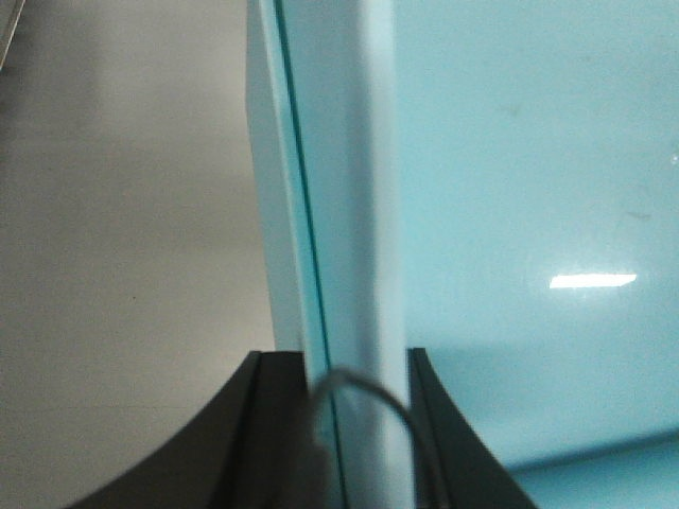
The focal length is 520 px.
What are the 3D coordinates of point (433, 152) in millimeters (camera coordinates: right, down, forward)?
(29, -22, 143)

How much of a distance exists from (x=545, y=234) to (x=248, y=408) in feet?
0.338

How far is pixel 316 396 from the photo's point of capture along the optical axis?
89 mm

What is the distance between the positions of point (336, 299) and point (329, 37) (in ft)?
0.132

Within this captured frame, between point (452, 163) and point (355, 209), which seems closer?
point (355, 209)

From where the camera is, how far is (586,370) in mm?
155

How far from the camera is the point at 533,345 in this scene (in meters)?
0.148

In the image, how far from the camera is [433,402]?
0.086 meters

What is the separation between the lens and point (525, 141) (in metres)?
0.151

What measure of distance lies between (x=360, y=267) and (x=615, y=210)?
0.124 m

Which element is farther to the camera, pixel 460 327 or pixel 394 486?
pixel 460 327

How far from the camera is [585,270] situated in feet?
0.510

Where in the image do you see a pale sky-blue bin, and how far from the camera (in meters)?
(509, 212), 0.147 meters

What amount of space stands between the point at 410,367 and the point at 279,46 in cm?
6.4

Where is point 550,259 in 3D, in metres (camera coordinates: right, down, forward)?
(0.063, 0.008, 0.150)

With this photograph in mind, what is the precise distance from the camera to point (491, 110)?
0.487 feet

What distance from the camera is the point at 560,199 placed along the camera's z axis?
0.154 meters

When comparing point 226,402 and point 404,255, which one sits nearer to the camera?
point 226,402
